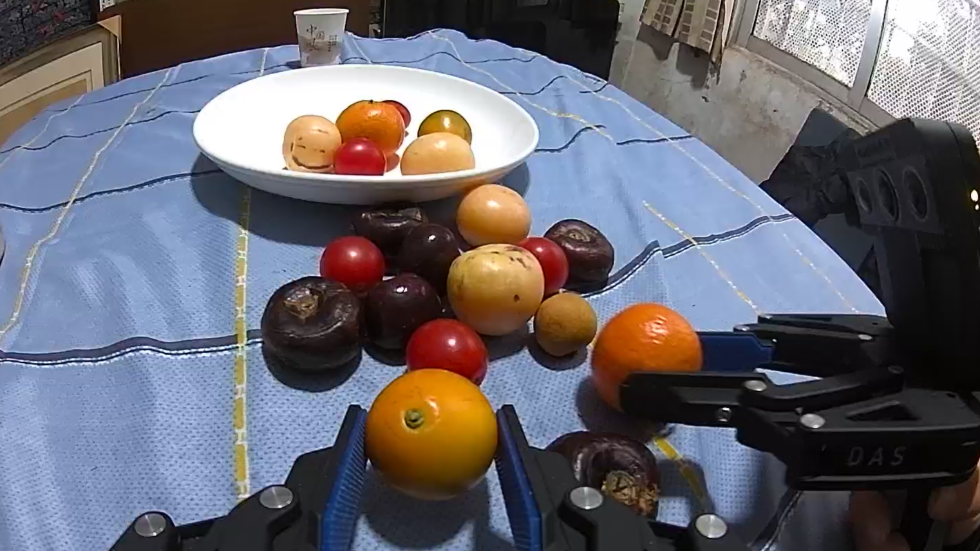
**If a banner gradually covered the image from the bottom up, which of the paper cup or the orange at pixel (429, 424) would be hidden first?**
the orange

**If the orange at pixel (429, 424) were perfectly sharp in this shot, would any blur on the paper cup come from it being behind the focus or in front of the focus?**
behind the focus

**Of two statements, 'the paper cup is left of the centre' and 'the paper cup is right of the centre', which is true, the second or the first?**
the first

